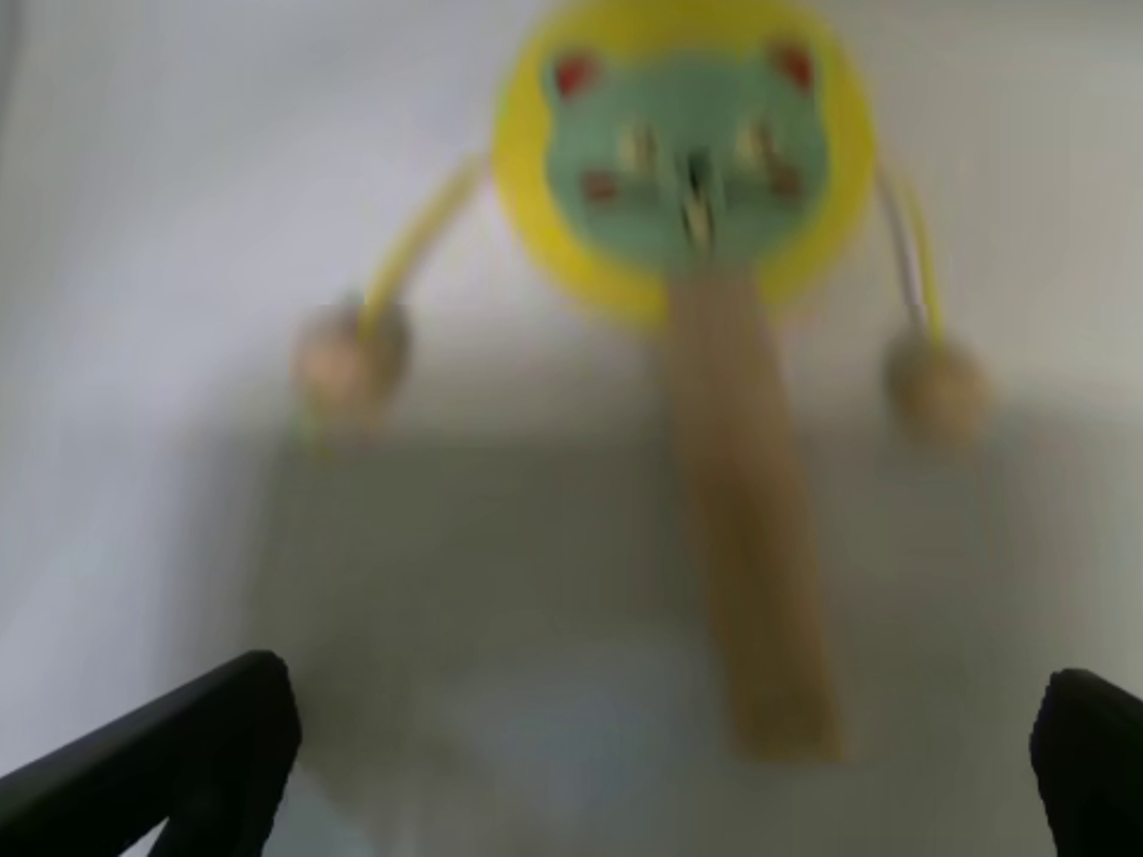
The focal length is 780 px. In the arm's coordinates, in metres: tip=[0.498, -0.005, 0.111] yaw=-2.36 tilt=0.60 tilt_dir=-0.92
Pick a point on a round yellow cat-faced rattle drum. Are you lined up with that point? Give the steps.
Round yellow cat-faced rattle drum: pixel (682, 163)
Going straight down, the gripper lands at: (663, 665)
Offset right in the picture ≈ 0.000 m
Offset up in the picture ≈ 0.071 m
Picture right, in the arm's axes = (cos(yaw), sin(yaw)) = (cos(-2.36), sin(-2.36)) = (-0.710, -0.704)
Picture up, in the arm's axes = (-sin(yaw), cos(yaw)) = (0.704, -0.710)
Move = offset right · picture right + offset up · picture up = 0.000 · (-0.710, -0.704) + 0.071 · (0.704, -0.710) = (0.050, -0.050) m
Goal = tip + move = (0.498, -0.005) + (0.050, -0.050) = (0.548, -0.055) m
Length of the move = √(0.050² + (-0.050)²) = 0.071 m
Lined up (within 0.02 m)? 0.071 ≥ 0.02, so no
